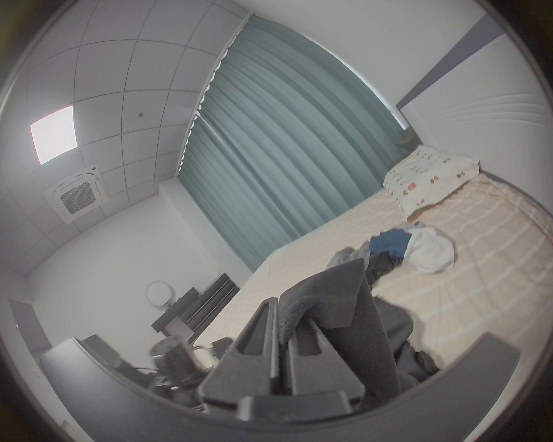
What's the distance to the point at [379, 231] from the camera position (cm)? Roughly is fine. approx. 66 centimeters
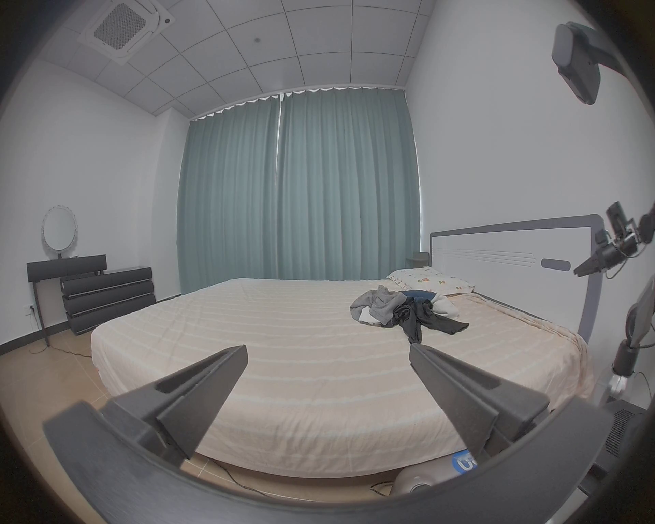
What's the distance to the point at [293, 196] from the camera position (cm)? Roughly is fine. approx. 197 centimeters
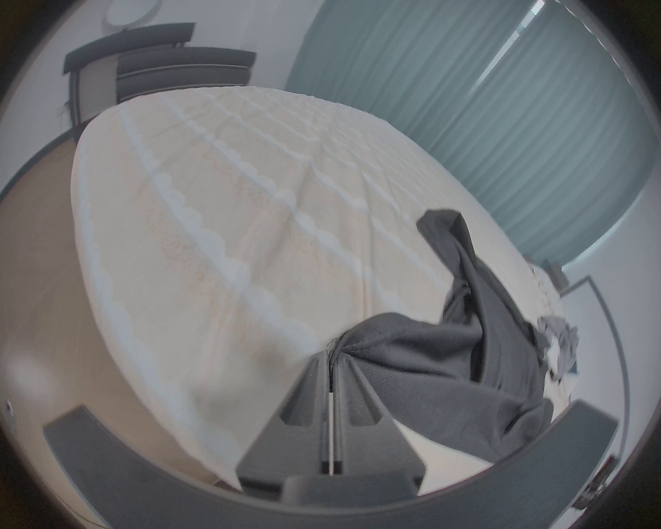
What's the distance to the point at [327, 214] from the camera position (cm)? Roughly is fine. approx. 17 centimeters
